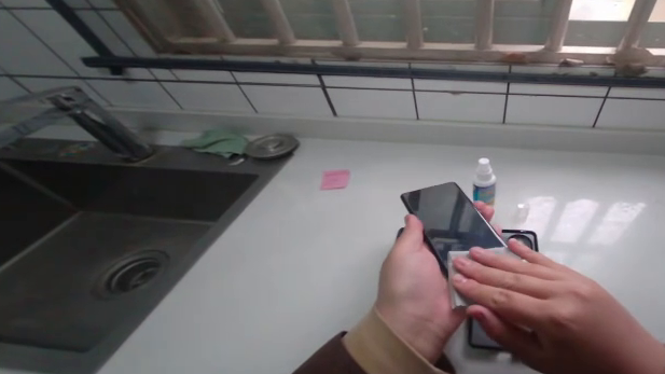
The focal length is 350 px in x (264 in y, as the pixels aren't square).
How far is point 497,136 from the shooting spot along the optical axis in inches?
21.65

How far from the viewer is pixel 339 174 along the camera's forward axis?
597mm

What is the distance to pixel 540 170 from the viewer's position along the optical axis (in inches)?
24.34

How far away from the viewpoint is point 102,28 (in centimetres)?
63.4

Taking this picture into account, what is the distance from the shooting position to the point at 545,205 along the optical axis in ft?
2.439

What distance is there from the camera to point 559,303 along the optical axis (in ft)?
0.757

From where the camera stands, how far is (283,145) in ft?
2.234

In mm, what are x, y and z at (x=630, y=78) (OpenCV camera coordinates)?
(400, -195, 356)

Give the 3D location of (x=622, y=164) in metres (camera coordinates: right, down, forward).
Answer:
(0.507, -0.040, 0.498)

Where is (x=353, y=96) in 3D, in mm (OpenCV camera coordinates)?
(30, -200, 585)

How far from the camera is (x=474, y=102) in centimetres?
49.9

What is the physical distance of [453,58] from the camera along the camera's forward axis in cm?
44.9

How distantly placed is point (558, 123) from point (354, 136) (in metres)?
0.368
